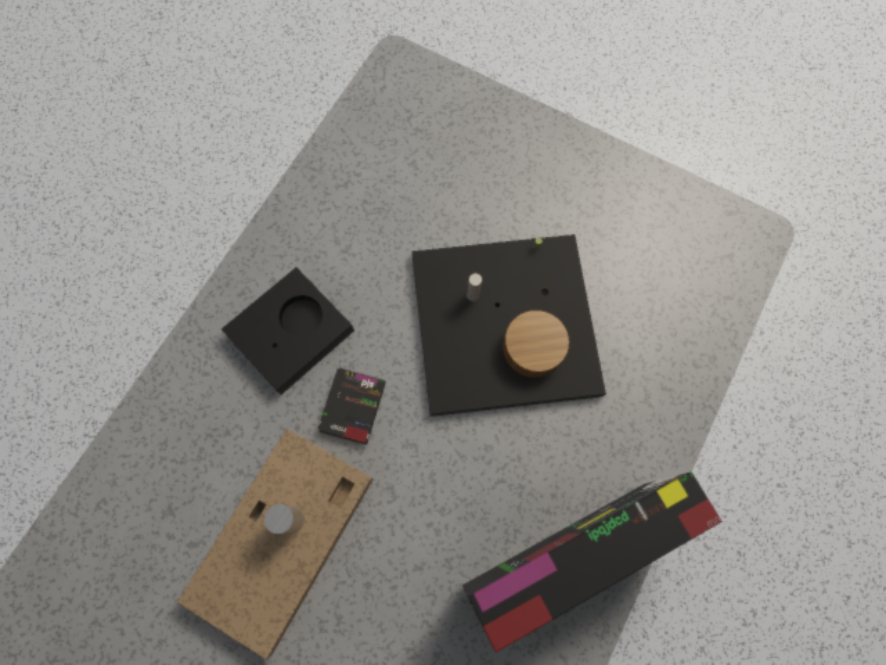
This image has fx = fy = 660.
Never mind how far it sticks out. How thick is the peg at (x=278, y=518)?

~19 millimeters

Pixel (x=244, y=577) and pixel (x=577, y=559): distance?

~233 millimeters

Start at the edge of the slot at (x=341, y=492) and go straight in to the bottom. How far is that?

~11 millimeters

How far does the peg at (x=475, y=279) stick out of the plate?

~35 millimeters

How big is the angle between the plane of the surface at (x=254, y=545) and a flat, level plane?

~0 degrees

